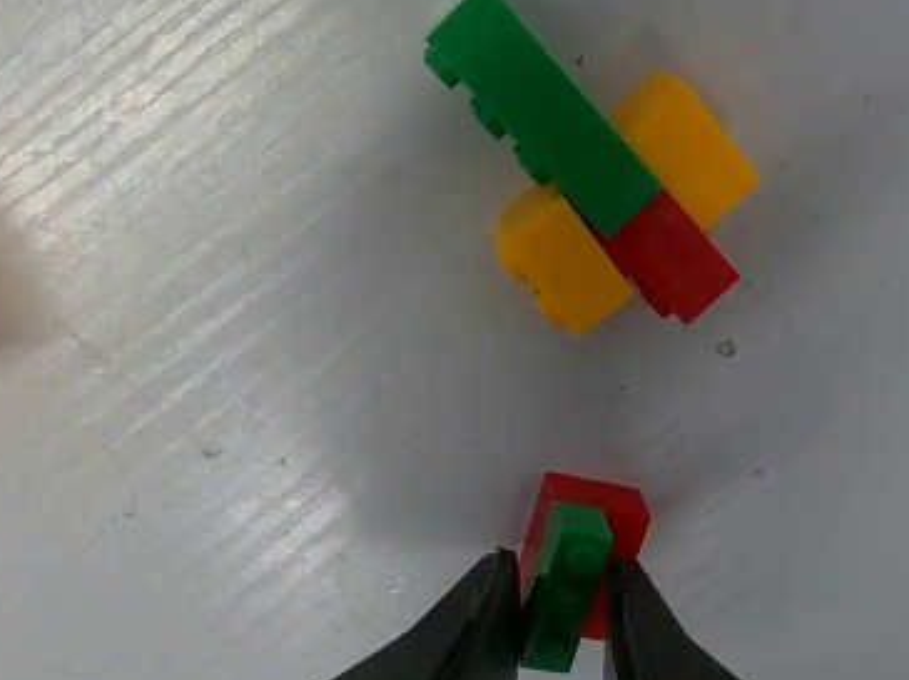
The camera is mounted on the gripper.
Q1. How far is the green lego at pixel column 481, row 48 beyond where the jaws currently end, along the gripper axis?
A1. It's 2.5cm.

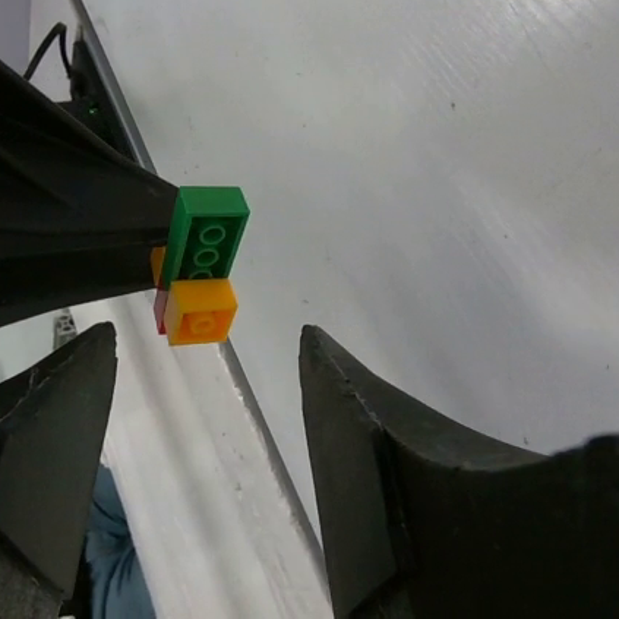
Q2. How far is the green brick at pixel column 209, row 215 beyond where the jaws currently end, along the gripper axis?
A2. It's 1.4cm.

